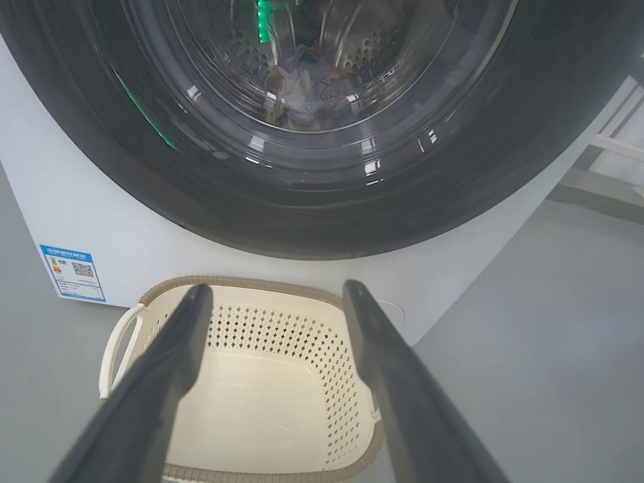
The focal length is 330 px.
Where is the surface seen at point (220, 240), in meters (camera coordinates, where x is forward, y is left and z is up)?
(0.341, 0.108, 0.000)

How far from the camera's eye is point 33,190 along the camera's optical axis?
0.320 meters

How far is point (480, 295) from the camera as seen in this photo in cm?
75.7

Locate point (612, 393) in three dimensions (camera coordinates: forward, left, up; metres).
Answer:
(0.642, -0.536, -0.281)

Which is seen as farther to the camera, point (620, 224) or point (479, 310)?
point (620, 224)

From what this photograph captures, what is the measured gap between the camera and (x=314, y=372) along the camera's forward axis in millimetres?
496

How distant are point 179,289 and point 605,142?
1.457 meters

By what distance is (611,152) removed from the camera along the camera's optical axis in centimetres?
123.0

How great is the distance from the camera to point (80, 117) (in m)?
0.244

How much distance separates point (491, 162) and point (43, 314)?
0.609 meters

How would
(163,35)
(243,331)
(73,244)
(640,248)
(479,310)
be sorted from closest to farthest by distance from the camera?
(163,35) → (73,244) → (243,331) → (479,310) → (640,248)

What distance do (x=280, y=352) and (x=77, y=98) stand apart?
40.8 cm

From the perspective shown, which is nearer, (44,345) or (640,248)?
(44,345)

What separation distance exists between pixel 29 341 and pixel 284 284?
372mm

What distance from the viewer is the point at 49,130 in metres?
0.277

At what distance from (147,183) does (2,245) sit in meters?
0.445

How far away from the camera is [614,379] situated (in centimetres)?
66.9

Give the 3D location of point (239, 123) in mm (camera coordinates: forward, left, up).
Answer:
(303, 78, 113)

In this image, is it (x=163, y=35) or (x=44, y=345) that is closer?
(x=163, y=35)

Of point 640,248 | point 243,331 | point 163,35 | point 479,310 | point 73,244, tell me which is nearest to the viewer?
point 163,35

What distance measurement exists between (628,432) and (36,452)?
882 mm

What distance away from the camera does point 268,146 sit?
0.316 metres

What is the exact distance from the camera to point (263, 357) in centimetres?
49.2
